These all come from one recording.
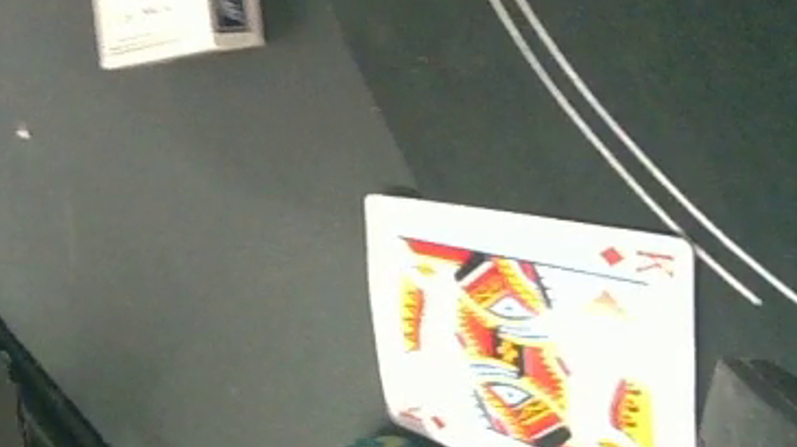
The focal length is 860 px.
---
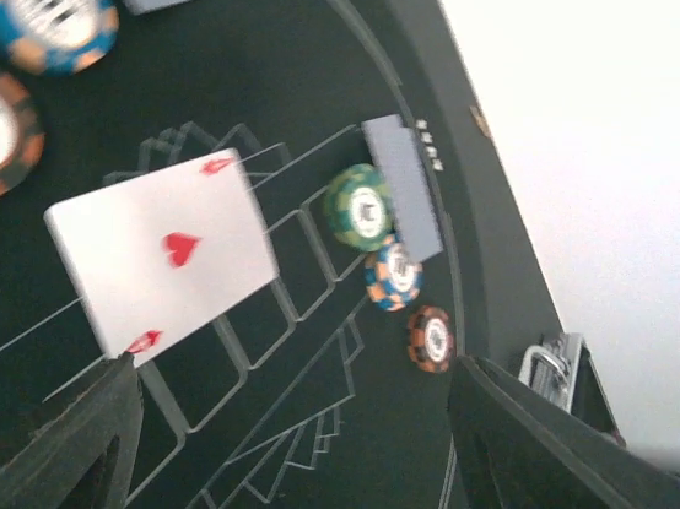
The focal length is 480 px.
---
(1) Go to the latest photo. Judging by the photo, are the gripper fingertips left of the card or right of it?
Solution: Right.
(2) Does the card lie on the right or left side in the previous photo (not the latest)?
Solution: Right.
